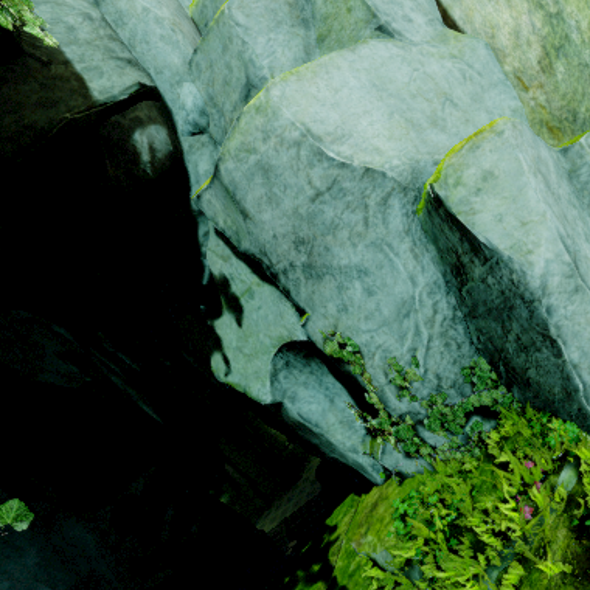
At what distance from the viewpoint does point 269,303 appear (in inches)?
239

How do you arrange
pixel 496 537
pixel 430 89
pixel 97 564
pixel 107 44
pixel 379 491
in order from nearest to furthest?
pixel 496 537
pixel 430 89
pixel 107 44
pixel 379 491
pixel 97 564

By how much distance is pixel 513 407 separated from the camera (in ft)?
16.2

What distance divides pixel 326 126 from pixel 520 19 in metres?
2.32

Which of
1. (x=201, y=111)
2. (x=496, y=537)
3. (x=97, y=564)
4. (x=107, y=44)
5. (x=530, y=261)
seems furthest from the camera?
(x=97, y=564)

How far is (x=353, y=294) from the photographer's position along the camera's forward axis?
507cm

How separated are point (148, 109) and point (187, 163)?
0.72 metres

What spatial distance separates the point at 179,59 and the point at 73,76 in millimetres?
1301

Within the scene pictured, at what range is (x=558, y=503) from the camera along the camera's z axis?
411cm

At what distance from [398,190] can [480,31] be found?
2.13m

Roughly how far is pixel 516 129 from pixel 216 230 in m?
3.75

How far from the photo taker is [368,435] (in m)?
6.52

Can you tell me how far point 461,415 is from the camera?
5.14 metres

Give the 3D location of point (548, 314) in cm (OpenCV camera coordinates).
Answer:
(211, 16, 387)

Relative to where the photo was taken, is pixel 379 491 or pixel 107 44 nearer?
pixel 107 44

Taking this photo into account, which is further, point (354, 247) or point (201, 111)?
point (201, 111)

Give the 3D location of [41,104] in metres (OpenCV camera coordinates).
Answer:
(-2.19, -1.66, 4.83)

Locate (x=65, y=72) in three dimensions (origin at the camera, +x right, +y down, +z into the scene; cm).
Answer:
(-203, -201, 497)

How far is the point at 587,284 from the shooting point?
12.5ft

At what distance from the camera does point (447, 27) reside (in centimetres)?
541

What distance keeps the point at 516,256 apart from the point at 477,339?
1303 millimetres

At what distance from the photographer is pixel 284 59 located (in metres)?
5.34

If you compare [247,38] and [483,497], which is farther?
[247,38]
